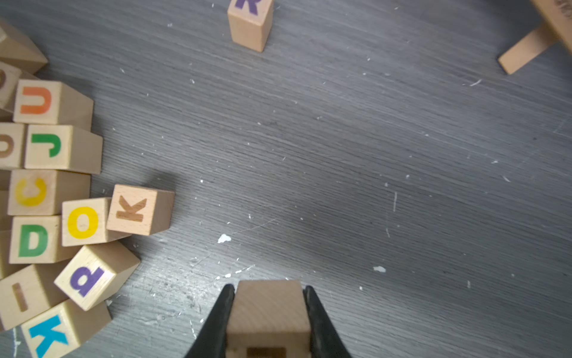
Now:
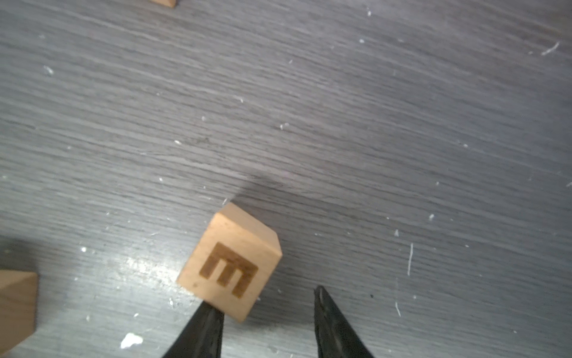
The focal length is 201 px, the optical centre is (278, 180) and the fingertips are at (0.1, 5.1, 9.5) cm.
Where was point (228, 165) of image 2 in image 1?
[286, 137]
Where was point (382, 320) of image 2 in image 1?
[377, 239]
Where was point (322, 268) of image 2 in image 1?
[340, 203]
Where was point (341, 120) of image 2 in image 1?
[352, 116]
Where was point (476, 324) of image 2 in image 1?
[438, 247]
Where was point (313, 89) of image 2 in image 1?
[336, 99]
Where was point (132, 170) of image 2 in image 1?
[233, 137]
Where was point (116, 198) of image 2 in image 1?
[222, 152]
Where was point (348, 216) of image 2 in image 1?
[356, 172]
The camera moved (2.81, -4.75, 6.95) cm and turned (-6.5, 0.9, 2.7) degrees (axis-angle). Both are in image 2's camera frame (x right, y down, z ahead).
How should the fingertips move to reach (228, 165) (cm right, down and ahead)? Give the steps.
Match in image 1: (286, 137)
Lens distortion: small, but non-square pixels can throw off triangulation
Estimated depth ≈ 10.2 cm
Right of the camera = (x - centre x) × depth / focal length = (228 - 278) × 10.2 / 201 = -2.5 cm
Down from the camera = (y - centre y) × depth / focal length = (165 - 180) × 10.2 / 201 = -0.8 cm
From the fingertips = (right, down, depth) - fingertips = (-2.5, -0.8, 10.2) - (0.1, 5.1, 9.5) = (-2.6, -5.9, 0.7) cm
Between the fingers? no
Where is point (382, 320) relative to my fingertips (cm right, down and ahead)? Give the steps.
Match in image 1: (377, 239)
Lens distortion: small
With the camera's turn undone = (377, 239) rotated by (6.5, -0.9, -2.7) degrees = (373, 210)
Shift in y = 210 - 320 = -110 px
Pixels from centre = 210 - 180 = 30 px
Depth = (focal length × move down - pixels from centre × move ahead) / shift = (201 × (-4.75) - 30 × 6.95) / (-110) = (-954.75 - 208.5) / (-110) = -1163.25 / (-110) = 10.6 cm
Right of the camera ≈ 5.5 cm
Down from the camera ≈ 7.0 cm
From the fingertips = (right, down, depth) - fingertips = (5.5, 7.0, 10.6) - (0.1, 5.1, 9.5) = (5.4, 1.9, 1.1) cm
Between the fingers? no
